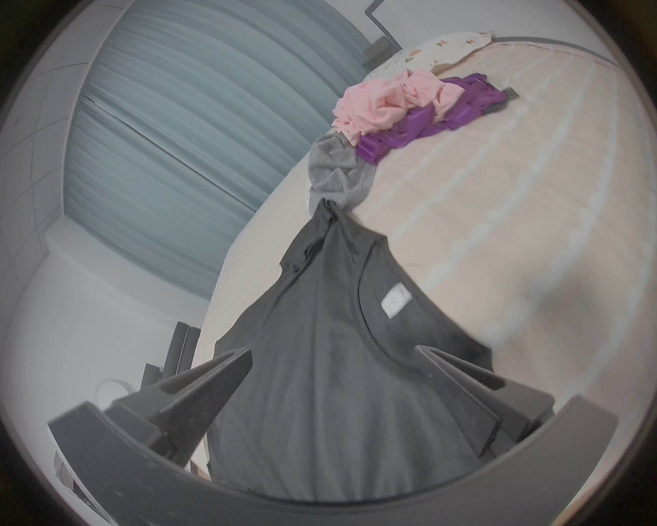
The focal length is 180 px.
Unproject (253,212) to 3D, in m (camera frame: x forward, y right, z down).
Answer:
(1.535, -0.696, -0.463)

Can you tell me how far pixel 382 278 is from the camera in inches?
7.65

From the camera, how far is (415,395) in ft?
0.374

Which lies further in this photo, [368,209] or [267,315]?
[267,315]

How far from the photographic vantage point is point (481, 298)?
115mm

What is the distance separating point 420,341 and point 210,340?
2.529 feet

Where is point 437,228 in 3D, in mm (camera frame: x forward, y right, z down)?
(174, 119, -38)

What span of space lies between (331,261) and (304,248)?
2.78 inches

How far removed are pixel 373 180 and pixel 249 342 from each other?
40.8 cm

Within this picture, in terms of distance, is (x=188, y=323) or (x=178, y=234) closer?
(x=178, y=234)

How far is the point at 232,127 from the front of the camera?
3.403 ft

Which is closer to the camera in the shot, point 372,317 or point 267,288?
point 372,317

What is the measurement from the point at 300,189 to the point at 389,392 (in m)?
0.661

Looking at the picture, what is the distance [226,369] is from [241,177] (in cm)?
161.1

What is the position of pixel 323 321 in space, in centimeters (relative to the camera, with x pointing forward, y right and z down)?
(22.0, -0.6, 7.5)

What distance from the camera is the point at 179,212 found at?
138.4cm

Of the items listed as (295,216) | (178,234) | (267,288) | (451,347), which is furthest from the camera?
(178,234)

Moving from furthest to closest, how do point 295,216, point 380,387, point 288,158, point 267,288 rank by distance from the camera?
point 288,158 > point 295,216 > point 267,288 > point 380,387

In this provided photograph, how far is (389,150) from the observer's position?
321mm

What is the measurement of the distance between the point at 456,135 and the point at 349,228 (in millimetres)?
236

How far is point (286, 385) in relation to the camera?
8.32 inches

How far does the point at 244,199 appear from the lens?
4.708ft

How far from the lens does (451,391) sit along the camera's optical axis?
2.11 inches
